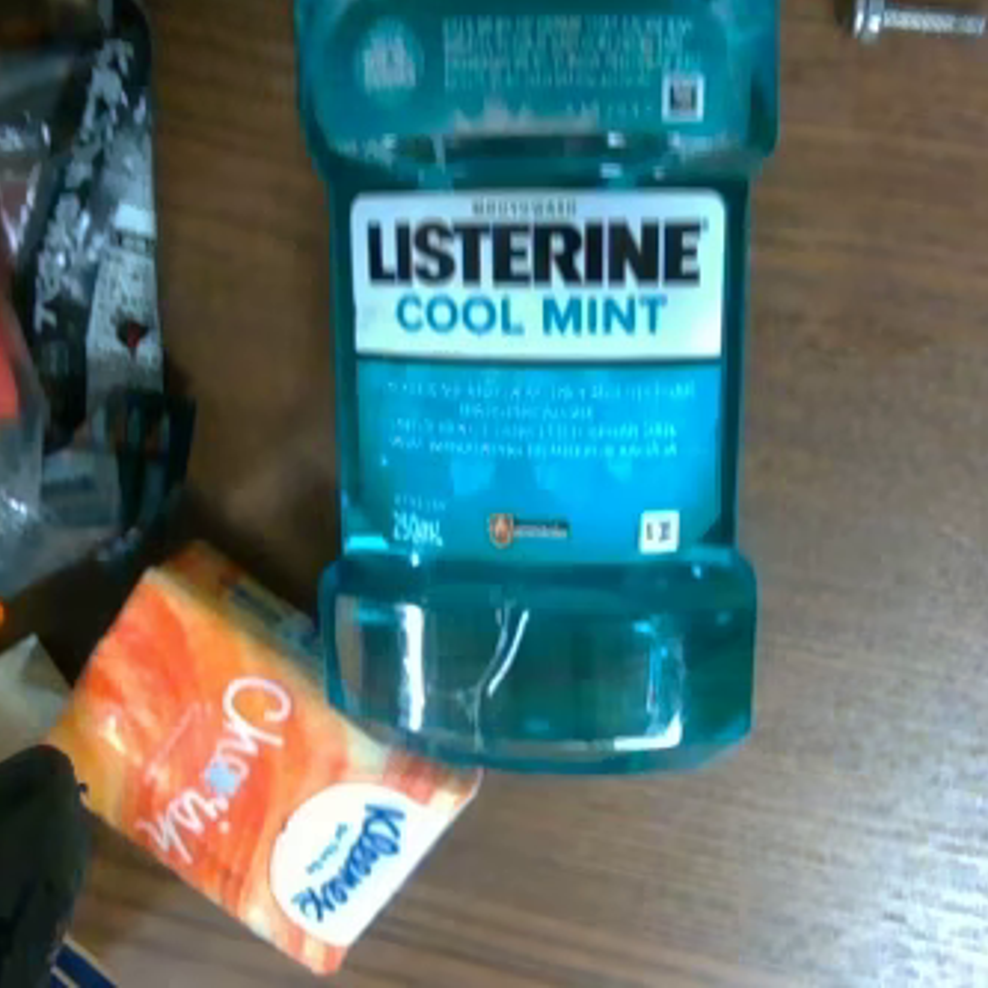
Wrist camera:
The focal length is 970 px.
Must the gripper travel right to line up horizontally with the small orange packet, which stays where it is? Answer in JSON. -> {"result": false}
The small orange packet stays put; if you carried the teal Listerine bottle there, would you move it right or left across the image? Answer in JSON. -> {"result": "left"}
The small orange packet remains still. In the picture, must the teal Listerine bottle travel down or up to get to it? Answer in JSON. -> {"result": "down"}
